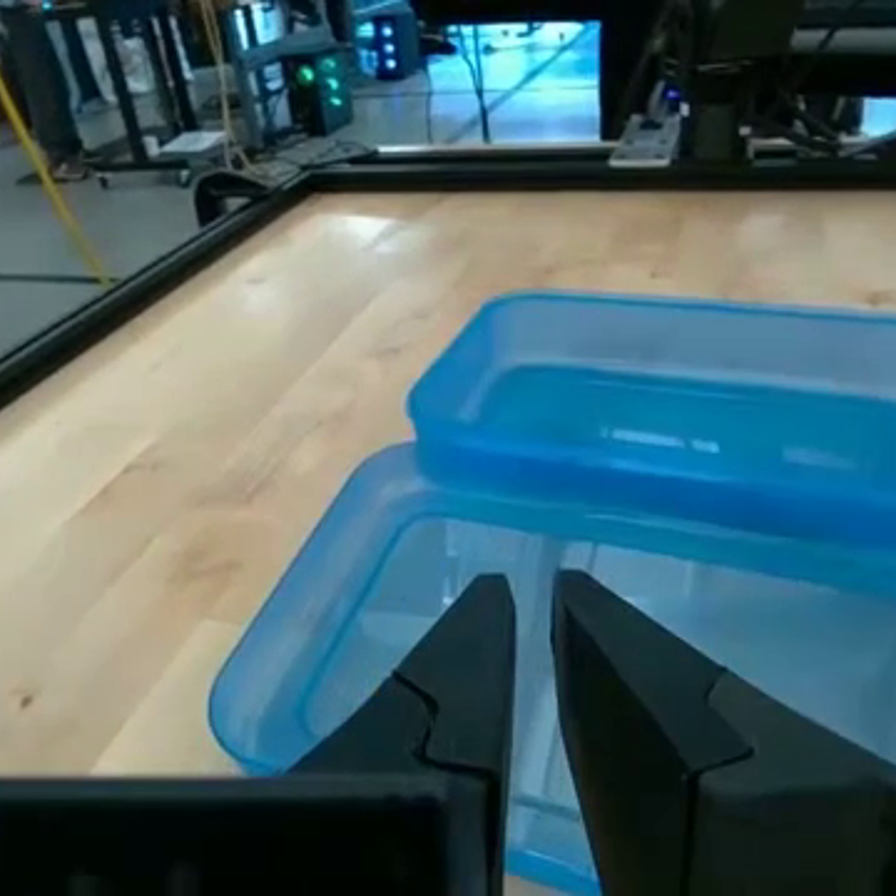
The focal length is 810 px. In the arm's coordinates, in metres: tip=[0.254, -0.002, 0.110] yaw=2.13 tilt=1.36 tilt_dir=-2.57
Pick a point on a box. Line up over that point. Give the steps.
Box: at (715, 474)
Spot straight below the gripper: below the picture
Gap right in the picture ≈ 0.080 m
Gap up in the picture ≈ 0.156 m
Picture right, in the arm's axes = (cos(yaw), sin(yaw)) = (cos(2.13), sin(2.13)) = (-0.531, 0.848)
Picture up, in the arm's axes = (-sin(yaw), cos(yaw)) = (-0.848, -0.531)
Move = gap right × picture right + gap up × picture up = 0.080 × (-0.531, 0.848) + 0.156 × (-0.848, -0.531) = (-0.175, -0.015) m
New position = tip + move = (0.254, -0.002) + (-0.175, -0.015) = (0.079, -0.017) m
Length of the move = √((-0.175)² + (-0.015)²) = 0.176 m
Already lined up (within 0.02 m)? 0.176 ≥ 0.02, so no
